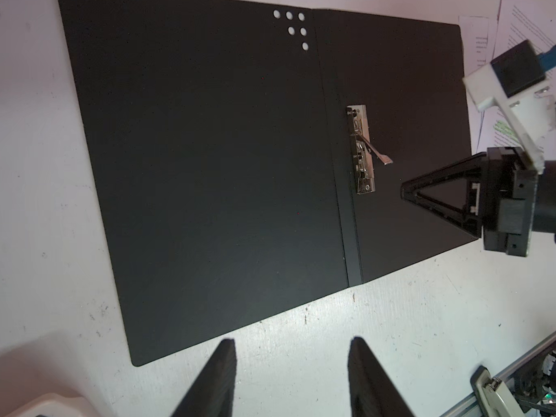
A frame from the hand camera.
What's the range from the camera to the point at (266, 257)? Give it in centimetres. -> Around 29.5 centimetres.
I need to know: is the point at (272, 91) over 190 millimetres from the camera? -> Yes
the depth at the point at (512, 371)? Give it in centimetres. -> Estimated at 46.9 centimetres.
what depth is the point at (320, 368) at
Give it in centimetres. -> I'd say 32.5 centimetres.
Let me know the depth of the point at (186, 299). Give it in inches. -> 10.5 inches or so.
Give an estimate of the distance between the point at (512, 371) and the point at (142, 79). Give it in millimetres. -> About 687 millimetres.
